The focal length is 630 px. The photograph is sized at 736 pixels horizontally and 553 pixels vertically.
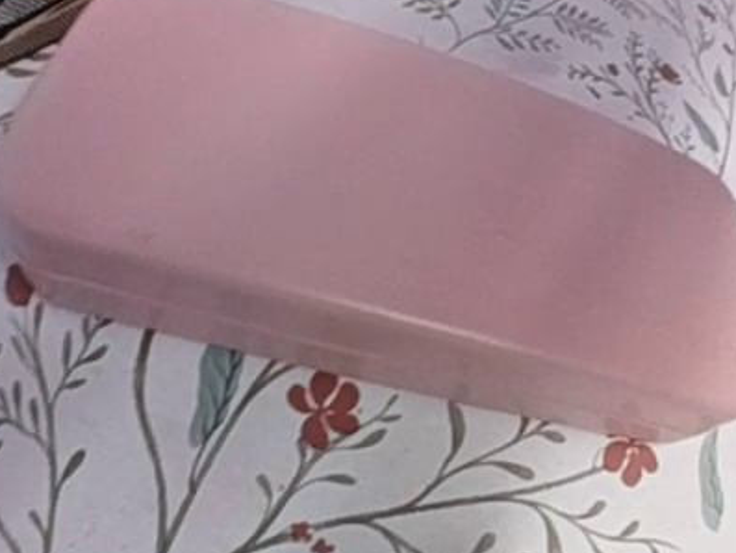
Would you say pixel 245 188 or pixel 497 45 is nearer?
pixel 245 188

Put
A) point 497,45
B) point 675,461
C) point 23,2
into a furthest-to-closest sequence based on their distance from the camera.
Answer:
point 497,45
point 675,461
point 23,2

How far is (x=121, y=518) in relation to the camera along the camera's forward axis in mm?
100

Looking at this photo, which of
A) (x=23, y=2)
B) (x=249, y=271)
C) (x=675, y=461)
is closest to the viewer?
(x=249, y=271)

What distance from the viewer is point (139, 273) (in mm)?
97

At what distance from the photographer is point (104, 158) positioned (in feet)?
0.321

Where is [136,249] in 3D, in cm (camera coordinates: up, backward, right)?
(0.4, -9.3, -3.6)

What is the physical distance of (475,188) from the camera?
0.380 ft

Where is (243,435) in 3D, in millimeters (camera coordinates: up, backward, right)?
(-29, -114, -23)

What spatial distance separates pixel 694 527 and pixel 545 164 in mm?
95

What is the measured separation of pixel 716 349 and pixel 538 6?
0.476 ft

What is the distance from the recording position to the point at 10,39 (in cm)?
12.4

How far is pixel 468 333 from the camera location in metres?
0.103

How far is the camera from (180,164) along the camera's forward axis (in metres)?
0.101

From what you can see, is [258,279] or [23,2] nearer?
[258,279]

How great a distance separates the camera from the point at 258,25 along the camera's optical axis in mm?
121

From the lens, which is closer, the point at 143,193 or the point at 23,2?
the point at 143,193

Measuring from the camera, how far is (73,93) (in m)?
0.102

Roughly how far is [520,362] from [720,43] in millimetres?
233

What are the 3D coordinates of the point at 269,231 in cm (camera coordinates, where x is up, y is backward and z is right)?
(0.7, -10.0, -1.6)

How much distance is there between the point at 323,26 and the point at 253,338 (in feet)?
0.215
